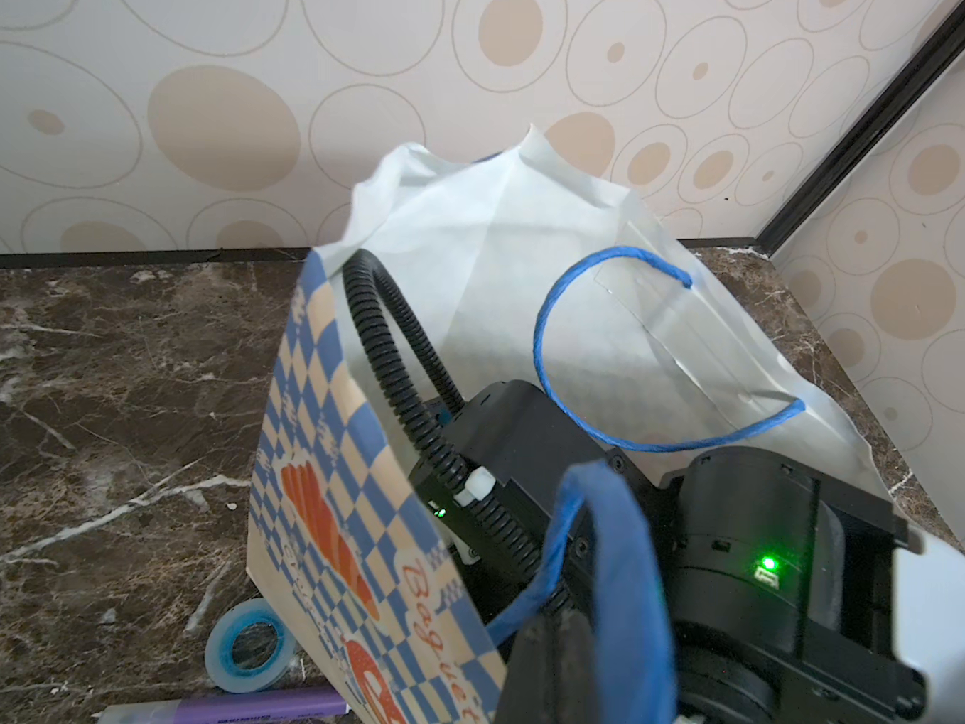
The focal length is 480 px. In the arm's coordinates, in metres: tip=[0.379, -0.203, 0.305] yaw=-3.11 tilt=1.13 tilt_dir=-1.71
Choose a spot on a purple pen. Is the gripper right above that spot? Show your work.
Purple pen: at (166, 716)
Spot straight below the gripper: (406, 711)
Offset right in the image ≈ -0.135 m
Offset up in the image ≈ -0.005 m
Image right, in the arm's axes = (cos(yaw), sin(yaw)) = (cos(-3.11), sin(-3.11)) = (-1.000, -0.032)
Image up, in the arm's axes = (-sin(yaw), cos(yaw)) = (0.032, -1.000)
Move = offset right · image right + offset up · image up = -0.135 · (-1.000, -0.032) + (-0.005) · (0.032, -1.000) = (0.135, 0.009) m
New position = tip + move = (0.379, -0.203) + (0.135, 0.009) = (0.514, -0.194) m
Length of the move = √(0.135² + 0.009²) = 0.135 m
Lined up (within 0.02 m)? 0.135 ≥ 0.02, so no
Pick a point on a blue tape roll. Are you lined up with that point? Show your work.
Blue tape roll: at (237, 678)
Spot straight below the gripper: (406, 711)
Offset right in the image ≈ -0.105 m
Offset up in the image ≈ 0.014 m
Image right, in the arm's axes = (cos(yaw), sin(yaw)) = (cos(-3.11), sin(-3.11)) = (-1.000, -0.032)
Image up, in the arm's axes = (-sin(yaw), cos(yaw)) = (0.032, -1.000)
Move = offset right · image right + offset up · image up = -0.105 · (-1.000, -0.032) + 0.014 · (0.032, -1.000) = (0.105, -0.011) m
New position = tip + move = (0.379, -0.203) + (0.105, -0.011) = (0.484, -0.214) m
Length of the move = √(0.105² + (-0.011)²) = 0.106 m
Lined up (within 0.02 m)? 0.106 ≥ 0.02, so no
